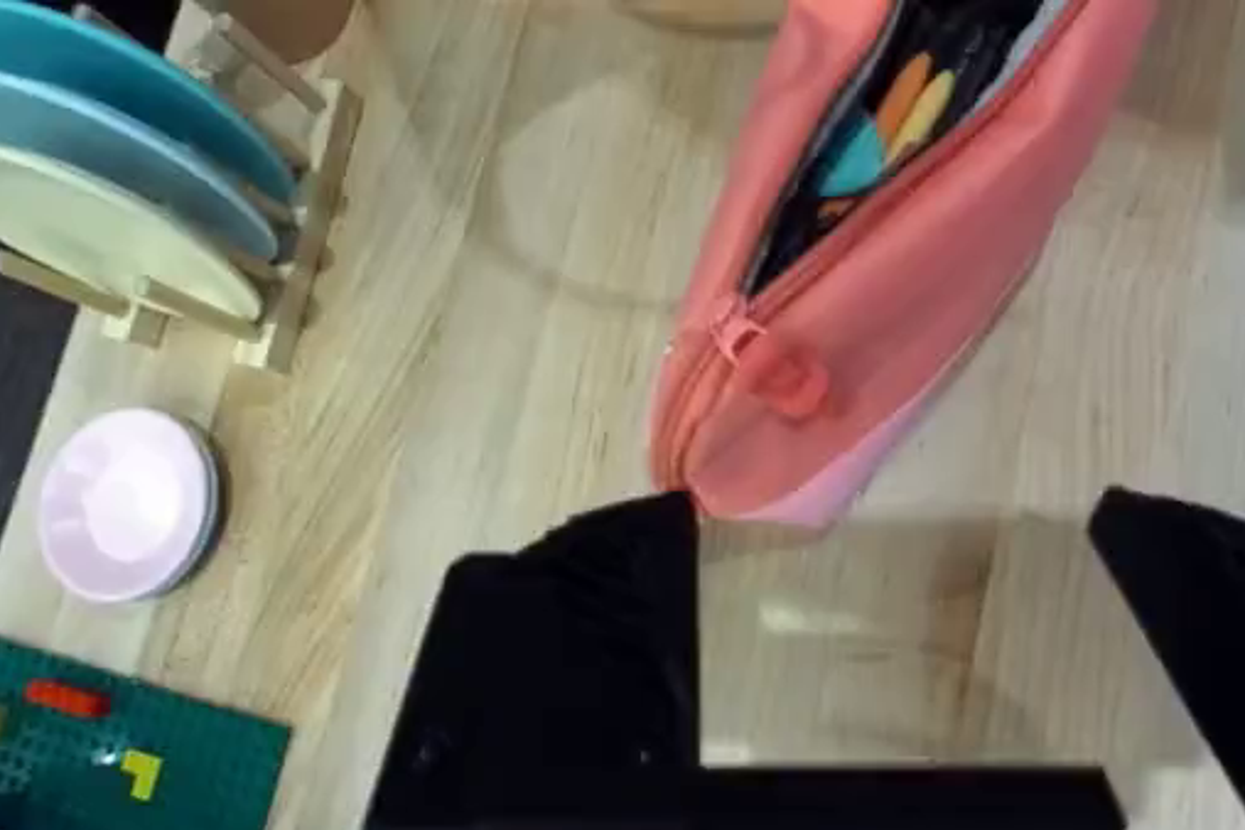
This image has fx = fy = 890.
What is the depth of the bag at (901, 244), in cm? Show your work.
Real span ≈ 9.7 cm
Opposite edges: (729, 172), (1012, 291)
Span in the image = √((1012 − 729)² + (291 − 172)²) = 307 px
Distance = focal length × real span ÷ span in the image = 890 × 9.7 ÷ 307 = 28.1 cm
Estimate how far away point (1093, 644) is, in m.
0.295
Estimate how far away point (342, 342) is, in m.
0.373
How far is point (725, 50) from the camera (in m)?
0.360
